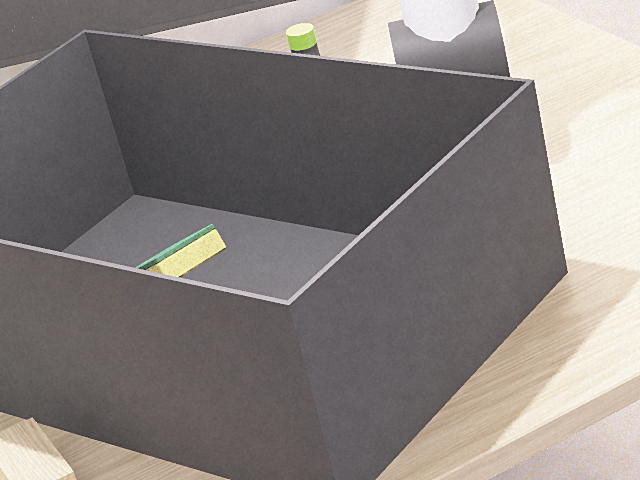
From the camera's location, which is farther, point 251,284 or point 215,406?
point 251,284

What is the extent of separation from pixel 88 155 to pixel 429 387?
2.061 feet

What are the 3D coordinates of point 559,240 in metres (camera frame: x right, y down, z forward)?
(0.239, 0.001, 1.848)

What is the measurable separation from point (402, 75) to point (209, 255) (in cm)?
26.8

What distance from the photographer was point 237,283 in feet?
6.523

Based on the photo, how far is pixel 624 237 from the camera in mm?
1905

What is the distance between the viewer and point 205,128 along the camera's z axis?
2.077 m

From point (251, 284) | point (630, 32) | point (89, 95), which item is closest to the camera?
point (251, 284)

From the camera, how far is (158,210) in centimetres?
217.1

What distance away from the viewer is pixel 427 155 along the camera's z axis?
74.54 inches

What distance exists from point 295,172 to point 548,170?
0.332 m

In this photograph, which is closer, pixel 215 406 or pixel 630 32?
pixel 215 406

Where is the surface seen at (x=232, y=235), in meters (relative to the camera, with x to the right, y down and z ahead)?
(-0.098, -0.005, 2.081)

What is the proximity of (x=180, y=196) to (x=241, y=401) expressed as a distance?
590 mm

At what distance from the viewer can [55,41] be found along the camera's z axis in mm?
2251

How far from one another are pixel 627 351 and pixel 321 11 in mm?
994

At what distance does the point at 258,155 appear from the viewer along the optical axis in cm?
204.8

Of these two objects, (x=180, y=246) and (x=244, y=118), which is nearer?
(x=180, y=246)

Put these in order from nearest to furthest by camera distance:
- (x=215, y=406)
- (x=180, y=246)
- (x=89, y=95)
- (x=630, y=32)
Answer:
(x=215, y=406) < (x=180, y=246) < (x=89, y=95) < (x=630, y=32)

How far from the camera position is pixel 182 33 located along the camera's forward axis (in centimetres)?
249.6

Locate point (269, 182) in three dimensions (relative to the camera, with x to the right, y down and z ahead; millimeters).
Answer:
(-56, -64, 2062)

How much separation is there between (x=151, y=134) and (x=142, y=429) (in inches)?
19.80

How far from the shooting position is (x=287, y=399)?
1.578 m
